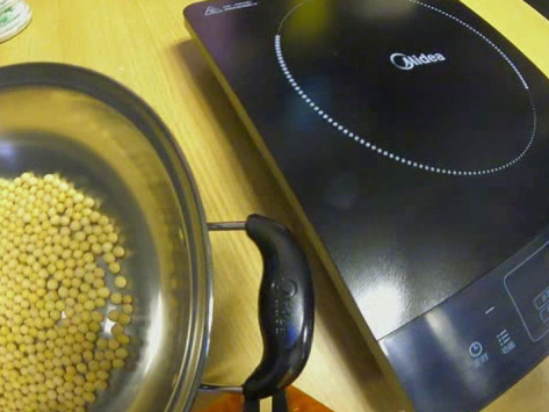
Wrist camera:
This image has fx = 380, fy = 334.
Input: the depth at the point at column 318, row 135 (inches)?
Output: 7.7 in.
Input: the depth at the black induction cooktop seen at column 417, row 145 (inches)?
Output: 7.7 in.
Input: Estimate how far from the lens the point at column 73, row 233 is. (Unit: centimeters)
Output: 20.0 cm.
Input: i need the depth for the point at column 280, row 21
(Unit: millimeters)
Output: 237 mm.
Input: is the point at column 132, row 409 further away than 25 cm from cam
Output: No.
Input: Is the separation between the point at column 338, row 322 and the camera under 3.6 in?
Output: No.
